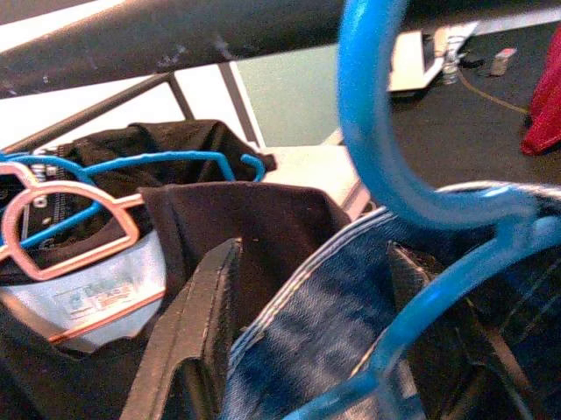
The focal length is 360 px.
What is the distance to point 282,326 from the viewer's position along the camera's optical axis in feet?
0.402

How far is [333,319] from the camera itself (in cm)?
13.4

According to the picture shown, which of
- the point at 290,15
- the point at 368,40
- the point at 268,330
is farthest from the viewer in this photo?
the point at 268,330

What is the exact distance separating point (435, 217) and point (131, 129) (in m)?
0.311

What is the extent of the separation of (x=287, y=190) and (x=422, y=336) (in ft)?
0.644

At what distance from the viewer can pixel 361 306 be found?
0.445 ft

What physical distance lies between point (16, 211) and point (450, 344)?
258 mm

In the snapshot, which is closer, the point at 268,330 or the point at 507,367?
the point at 507,367

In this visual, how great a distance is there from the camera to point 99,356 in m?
0.270

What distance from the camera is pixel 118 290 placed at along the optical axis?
0.275 metres

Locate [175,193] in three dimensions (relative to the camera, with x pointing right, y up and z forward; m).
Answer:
(-0.074, 0.008, 0.249)

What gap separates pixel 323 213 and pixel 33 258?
0.710ft

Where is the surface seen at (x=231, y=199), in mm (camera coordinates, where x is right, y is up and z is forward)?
(-36, 4, 265)

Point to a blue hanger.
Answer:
(412, 184)

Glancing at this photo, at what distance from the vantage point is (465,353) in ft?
0.226

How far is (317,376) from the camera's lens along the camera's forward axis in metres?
0.136

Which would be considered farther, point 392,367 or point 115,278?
point 115,278

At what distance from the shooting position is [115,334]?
28.0cm
